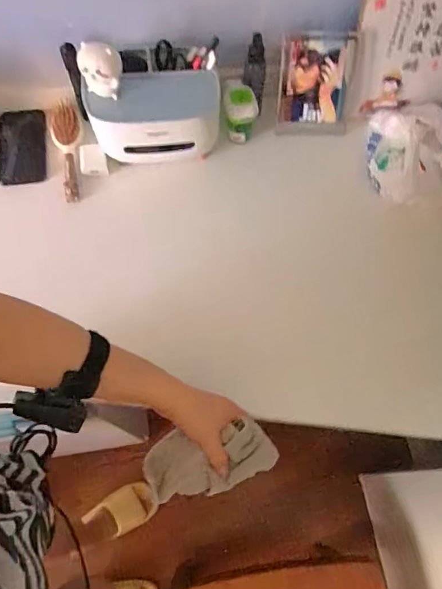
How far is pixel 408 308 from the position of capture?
0.812 m

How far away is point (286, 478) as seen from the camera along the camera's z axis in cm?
124.1

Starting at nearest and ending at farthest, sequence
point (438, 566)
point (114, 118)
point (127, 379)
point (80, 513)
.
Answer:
point (127, 379)
point (114, 118)
point (438, 566)
point (80, 513)

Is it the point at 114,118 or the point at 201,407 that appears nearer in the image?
the point at 201,407

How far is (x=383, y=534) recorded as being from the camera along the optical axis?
46.06 inches

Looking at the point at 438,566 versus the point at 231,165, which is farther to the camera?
the point at 438,566

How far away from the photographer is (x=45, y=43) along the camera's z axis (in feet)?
2.650

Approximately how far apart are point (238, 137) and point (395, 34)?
0.966ft

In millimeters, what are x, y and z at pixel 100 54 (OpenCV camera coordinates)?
(-166, -333, 649)

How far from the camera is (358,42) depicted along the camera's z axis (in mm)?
725

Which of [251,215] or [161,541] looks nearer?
[251,215]

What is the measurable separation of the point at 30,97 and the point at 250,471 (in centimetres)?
72.3

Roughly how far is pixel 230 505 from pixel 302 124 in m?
0.992

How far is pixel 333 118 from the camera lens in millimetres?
807

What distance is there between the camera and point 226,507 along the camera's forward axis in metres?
1.233

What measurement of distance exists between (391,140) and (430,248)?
7.96 inches

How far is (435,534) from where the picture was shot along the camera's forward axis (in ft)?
3.648

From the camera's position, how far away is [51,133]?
796 mm

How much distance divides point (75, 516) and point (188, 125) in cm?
105.8

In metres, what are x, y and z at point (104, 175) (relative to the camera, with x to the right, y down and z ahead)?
(-0.193, -0.199, 0.773)

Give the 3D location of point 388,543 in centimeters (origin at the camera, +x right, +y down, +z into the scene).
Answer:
(44.8, 66.2, 115.2)

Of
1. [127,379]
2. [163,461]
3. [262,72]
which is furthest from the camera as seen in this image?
[262,72]

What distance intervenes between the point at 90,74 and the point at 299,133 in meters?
0.363
